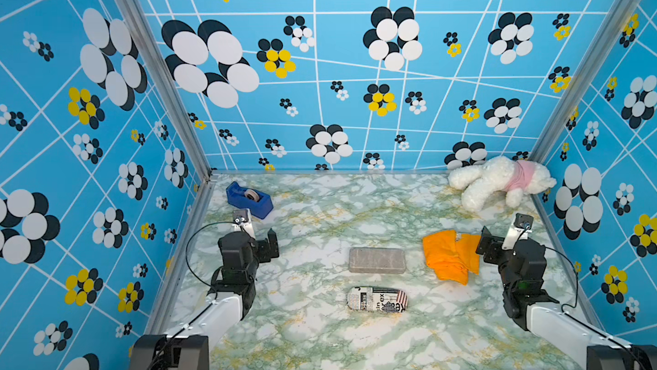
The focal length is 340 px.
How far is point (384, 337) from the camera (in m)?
0.86
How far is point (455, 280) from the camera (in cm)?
95.1
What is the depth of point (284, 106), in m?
1.07
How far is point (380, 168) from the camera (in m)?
1.26
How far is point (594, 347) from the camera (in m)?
0.46
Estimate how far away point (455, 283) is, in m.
0.95
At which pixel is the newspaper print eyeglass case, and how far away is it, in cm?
(365, 299), 88.5 cm
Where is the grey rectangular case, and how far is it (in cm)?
(379, 260), 96.6 cm
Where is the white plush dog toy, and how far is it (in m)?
(512, 178), 1.083 m
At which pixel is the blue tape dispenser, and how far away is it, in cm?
(252, 201), 107.0 cm
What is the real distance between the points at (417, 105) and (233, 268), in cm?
74.0
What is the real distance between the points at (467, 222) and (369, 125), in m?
0.45
